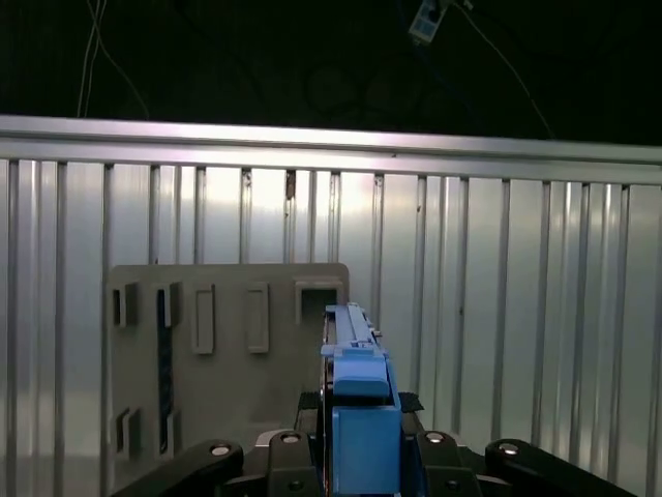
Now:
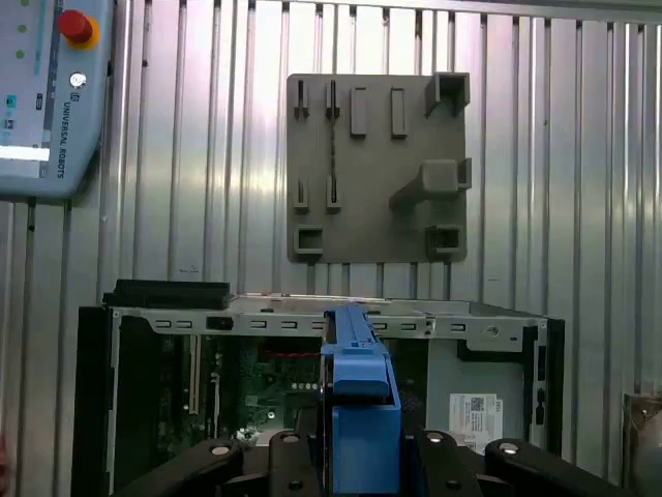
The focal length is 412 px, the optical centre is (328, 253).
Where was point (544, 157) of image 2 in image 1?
[455, 359]
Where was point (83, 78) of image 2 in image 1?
out of view
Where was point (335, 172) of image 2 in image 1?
[174, 396]
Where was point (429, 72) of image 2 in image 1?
[303, 249]
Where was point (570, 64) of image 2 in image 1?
[492, 237]
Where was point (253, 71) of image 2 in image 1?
[66, 257]
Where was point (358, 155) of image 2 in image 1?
[204, 373]
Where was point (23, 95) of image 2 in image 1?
out of view
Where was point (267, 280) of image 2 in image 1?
out of view
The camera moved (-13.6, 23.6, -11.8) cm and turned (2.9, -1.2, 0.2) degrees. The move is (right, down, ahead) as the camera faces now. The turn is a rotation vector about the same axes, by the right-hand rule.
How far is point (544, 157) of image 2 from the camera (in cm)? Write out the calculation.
In image 1: (455, 359)
Lens distortion: small
With the camera's turn undone = (455, 359) rotated by (-2.9, 1.2, -0.2) degrees = (467, 382)
Parallax in y = 382 - 157 = 225 px
Pixels from centre = 382 - 253 = 129 px
Depth = (focal length * move down - pixels from centre * move ahead) / parallax = (412 * 23.6 - 129 * (-11.8)) / 225 = (9723.2 - (-1522.2)) / 225 = 11245.4 / 225 = 50.0 cm
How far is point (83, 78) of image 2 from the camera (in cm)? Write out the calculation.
In image 1: out of view, so can't triangulate
Depth ≈ 43.2 cm
